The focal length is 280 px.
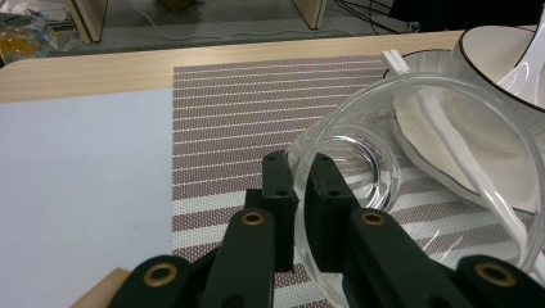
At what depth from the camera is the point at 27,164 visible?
0.195 metres

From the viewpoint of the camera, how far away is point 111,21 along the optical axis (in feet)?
4.958

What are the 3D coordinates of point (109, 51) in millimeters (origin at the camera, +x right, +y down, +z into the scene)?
(-790, -502, 1350)

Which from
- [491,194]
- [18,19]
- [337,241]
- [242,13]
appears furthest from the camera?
[242,13]

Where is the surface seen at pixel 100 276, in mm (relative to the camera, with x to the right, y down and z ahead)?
(-97, 69, 156)

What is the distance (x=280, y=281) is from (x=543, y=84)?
0.868ft

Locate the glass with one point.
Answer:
[411, 186]

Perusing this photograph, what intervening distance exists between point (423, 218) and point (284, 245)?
15.4cm

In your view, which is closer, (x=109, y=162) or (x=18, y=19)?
(x=109, y=162)

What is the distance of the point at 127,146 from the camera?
8.33 inches

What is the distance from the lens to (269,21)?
1.676m

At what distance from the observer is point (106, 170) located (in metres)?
0.198

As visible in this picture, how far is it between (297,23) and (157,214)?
1.734 meters

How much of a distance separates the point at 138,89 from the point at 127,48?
1.325 metres

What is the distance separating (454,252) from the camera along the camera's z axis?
0.184 metres

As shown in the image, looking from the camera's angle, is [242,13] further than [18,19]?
Yes

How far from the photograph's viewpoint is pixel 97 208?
18.0cm

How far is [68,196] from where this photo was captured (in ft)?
0.602
